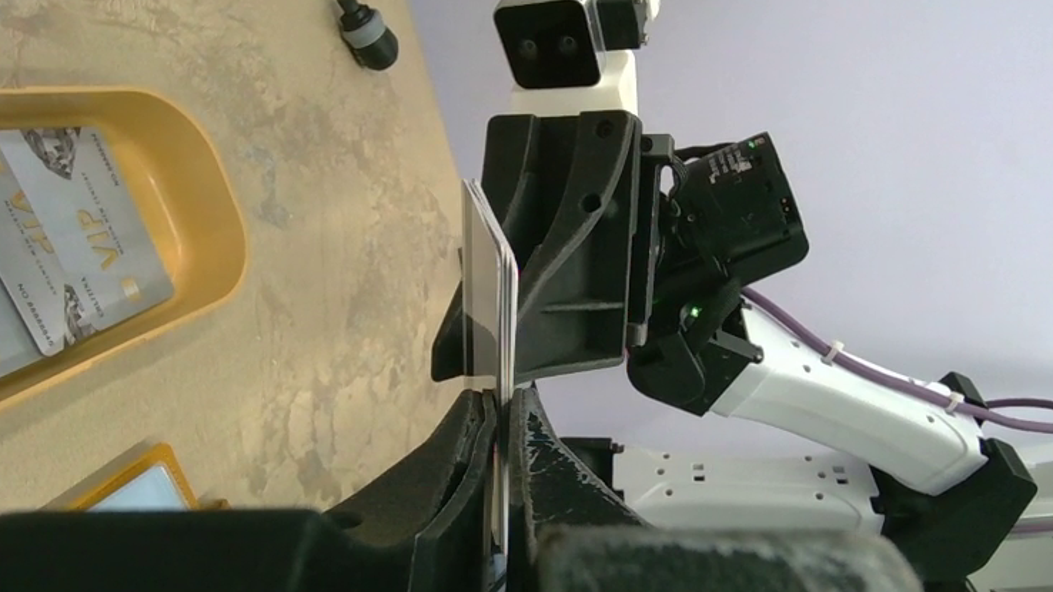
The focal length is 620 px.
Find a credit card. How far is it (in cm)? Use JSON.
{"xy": [62, 163], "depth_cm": 25.8}
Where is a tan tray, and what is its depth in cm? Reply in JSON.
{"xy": [159, 141], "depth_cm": 29.5}
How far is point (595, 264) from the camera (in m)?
0.244
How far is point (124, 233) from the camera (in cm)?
28.3
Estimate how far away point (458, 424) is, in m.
0.113
